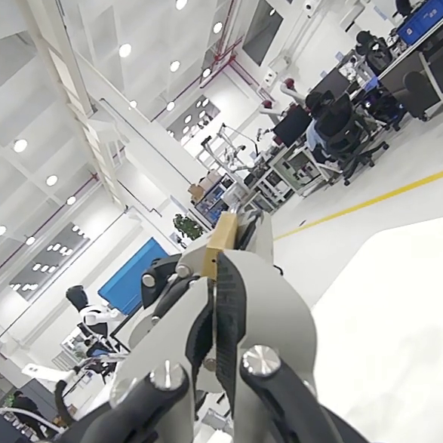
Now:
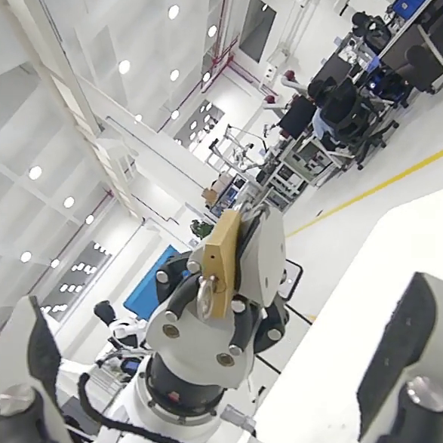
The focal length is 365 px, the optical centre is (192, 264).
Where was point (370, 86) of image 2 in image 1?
[366, 105]
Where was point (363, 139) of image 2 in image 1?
[353, 156]
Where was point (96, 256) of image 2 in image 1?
[73, 239]
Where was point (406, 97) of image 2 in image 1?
[398, 121]
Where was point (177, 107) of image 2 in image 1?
[174, 99]
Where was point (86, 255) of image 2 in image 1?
[63, 236]
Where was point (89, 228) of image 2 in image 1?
[69, 209]
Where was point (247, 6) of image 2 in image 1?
[255, 8]
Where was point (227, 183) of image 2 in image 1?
[215, 181]
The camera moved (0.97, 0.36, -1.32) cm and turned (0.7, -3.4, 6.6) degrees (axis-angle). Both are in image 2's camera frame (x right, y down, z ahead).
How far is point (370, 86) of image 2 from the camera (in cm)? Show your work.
In image 1: (366, 105)
Lens distortion: small
With the camera's turn undone = (366, 105) rotated by (-0.7, 3.4, -6.6) degrees = (372, 85)
Shift in x = 372 − 370 = 2 px, too small to triangulate
Depth by eye ≈ 422.2 cm
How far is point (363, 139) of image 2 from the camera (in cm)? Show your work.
In image 1: (353, 156)
Lens distortion: small
With the camera's turn undone = (353, 156) rotated by (-0.7, 3.4, -6.6) degrees = (365, 138)
Shift in x = 365 − 363 = 2 px, too small to triangulate
Depth by eye ≈ 447.7 cm
